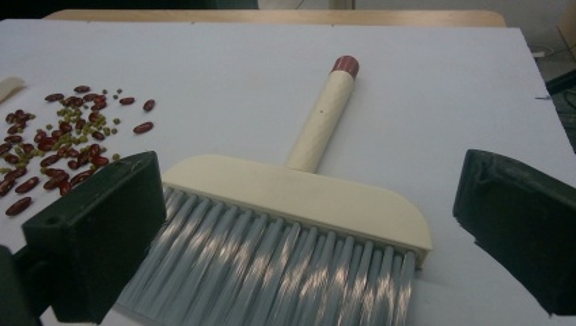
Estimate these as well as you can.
Let me know the depth of the brush at column 299, row 197. In millimeters, please. Roughly is fine. Reply in plain English.
=> That's 169mm.
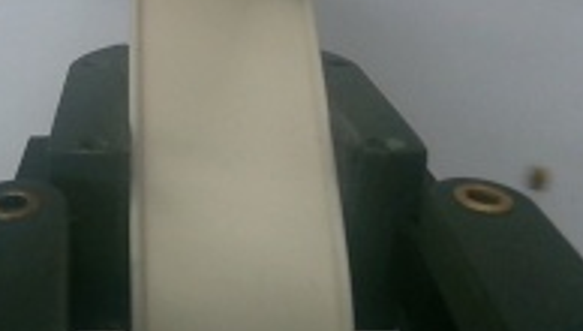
Let me know the depth of the spot at pixel column 443, row 329. In millimeters, please. Roughly is fine. Reply in plain English.
=> That's 77mm.
